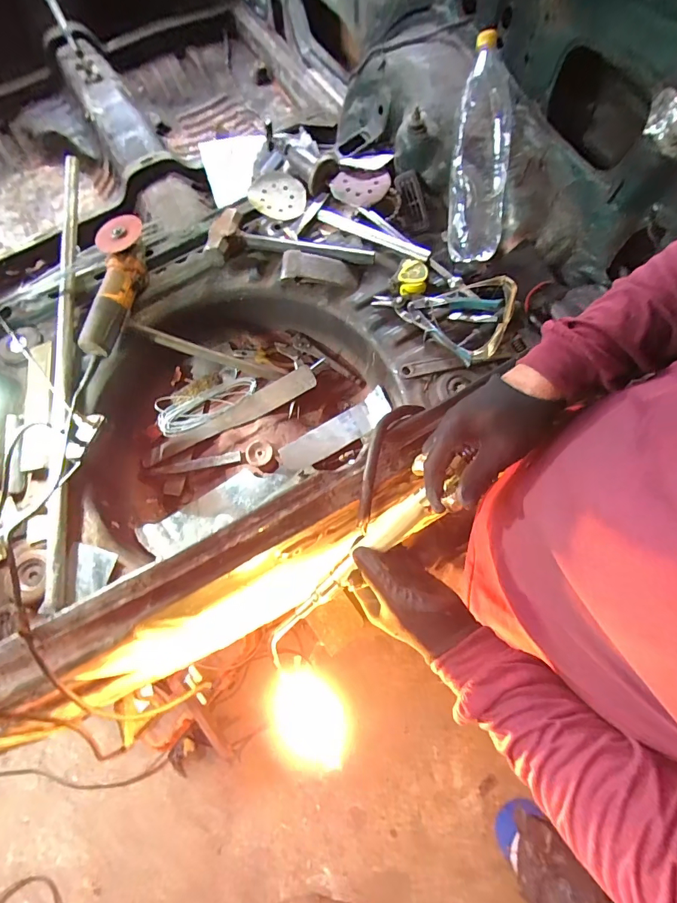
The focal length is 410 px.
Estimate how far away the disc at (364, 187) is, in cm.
84.4
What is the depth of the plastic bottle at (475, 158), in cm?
72.9
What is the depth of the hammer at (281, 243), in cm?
82.8
